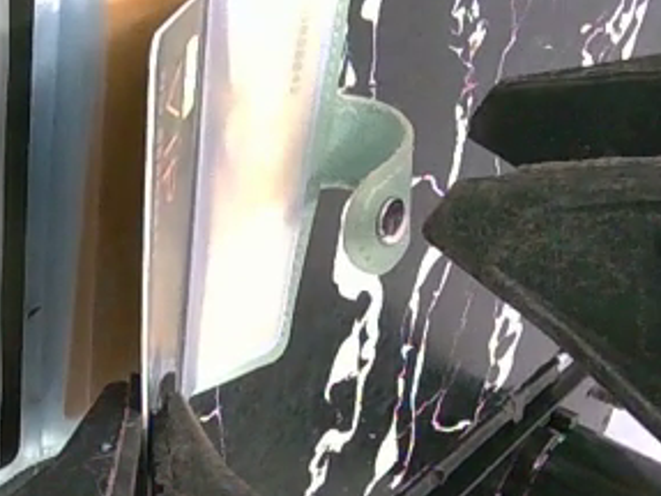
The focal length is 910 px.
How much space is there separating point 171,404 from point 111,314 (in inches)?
1.13

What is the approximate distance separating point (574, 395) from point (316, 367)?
22.9 cm

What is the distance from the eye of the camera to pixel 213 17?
0.492 ft

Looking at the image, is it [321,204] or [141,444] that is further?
[321,204]

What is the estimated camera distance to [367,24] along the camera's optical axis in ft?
0.673

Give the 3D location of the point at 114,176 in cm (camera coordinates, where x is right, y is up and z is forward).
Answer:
(-3.5, 1.2, 14.3)

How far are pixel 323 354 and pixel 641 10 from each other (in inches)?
7.14

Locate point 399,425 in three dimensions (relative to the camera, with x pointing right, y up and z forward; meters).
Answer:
(0.022, -0.058, 0.301)

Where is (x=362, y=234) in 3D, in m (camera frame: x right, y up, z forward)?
(0.006, 0.003, 0.188)

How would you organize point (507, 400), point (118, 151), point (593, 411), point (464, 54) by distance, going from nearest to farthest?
1. point (118, 151)
2. point (464, 54)
3. point (507, 400)
4. point (593, 411)

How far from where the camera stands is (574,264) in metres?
0.151

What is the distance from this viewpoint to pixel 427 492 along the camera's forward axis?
1.143 ft

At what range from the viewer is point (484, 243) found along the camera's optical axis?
0.505ft

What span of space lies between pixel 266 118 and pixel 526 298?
0.186 feet

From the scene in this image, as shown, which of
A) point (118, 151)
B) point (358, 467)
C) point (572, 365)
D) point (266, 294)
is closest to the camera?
point (118, 151)

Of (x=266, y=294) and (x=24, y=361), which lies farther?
(x=266, y=294)

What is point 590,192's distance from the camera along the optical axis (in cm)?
14.6

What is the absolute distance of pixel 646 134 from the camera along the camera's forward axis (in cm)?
20.1

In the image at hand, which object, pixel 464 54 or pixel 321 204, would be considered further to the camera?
pixel 464 54

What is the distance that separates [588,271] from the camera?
0.496 feet

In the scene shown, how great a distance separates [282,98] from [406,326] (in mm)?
119

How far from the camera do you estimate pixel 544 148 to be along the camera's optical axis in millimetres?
208

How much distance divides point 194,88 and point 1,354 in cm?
5.3
